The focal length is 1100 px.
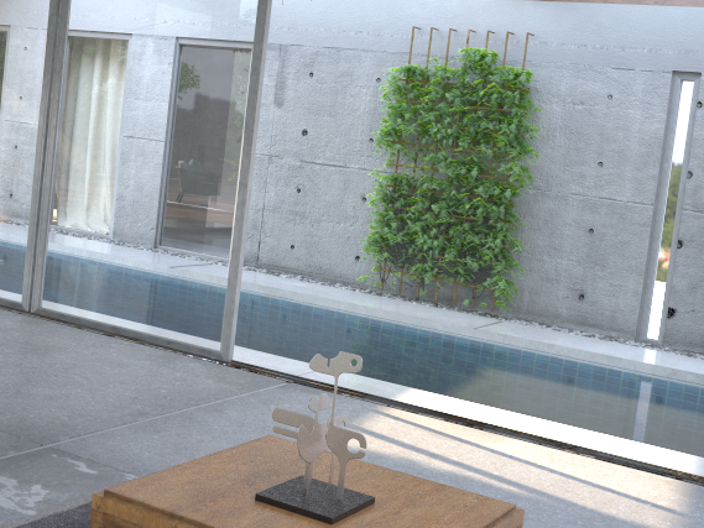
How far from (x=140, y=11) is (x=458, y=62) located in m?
4.18

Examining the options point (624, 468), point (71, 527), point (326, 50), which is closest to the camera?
point (71, 527)

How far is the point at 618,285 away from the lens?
1023cm

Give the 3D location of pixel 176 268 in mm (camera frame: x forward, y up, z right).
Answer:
(7501, -33, -1207)

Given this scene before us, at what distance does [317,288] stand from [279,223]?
117cm

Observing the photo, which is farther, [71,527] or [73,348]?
[73,348]

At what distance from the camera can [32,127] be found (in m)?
8.09

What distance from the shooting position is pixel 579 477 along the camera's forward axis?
567cm

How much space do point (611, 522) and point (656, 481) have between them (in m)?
0.85

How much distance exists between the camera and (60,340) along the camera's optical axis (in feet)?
24.1

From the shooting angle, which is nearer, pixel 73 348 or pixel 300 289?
pixel 73 348

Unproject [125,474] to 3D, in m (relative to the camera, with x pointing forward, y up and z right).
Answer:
(4.84, -0.92, -1.00)

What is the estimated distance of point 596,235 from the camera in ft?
33.8

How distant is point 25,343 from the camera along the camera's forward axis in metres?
7.15

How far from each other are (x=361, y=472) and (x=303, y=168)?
25.9 ft

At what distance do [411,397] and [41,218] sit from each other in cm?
313

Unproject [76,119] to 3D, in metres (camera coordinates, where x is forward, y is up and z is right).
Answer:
(7.88, 1.05, -2.01)

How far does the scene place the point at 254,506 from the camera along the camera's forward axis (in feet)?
11.9

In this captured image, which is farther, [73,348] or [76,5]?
[76,5]

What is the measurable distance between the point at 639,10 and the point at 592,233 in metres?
2.08

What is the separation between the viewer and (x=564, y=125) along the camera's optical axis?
10.4 m

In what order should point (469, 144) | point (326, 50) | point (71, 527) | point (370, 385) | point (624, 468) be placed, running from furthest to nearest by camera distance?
point (326, 50) → point (469, 144) → point (370, 385) → point (624, 468) → point (71, 527)

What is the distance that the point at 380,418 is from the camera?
6351 millimetres
